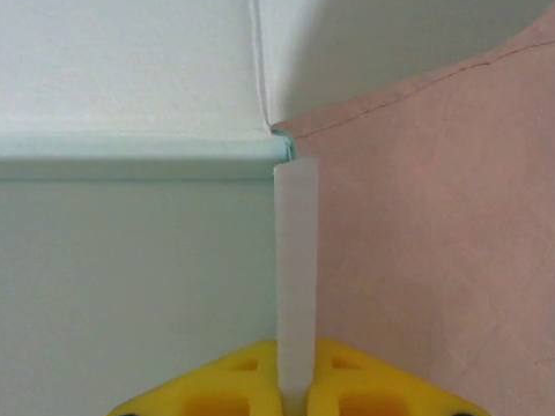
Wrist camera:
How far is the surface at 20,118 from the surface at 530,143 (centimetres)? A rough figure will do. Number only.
13
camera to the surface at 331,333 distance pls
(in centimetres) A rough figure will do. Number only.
11
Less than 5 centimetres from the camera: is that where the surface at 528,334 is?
no
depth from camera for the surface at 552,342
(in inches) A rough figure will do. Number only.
4
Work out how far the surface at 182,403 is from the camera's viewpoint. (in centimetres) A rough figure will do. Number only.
7
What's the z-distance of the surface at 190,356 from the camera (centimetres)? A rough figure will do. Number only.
12
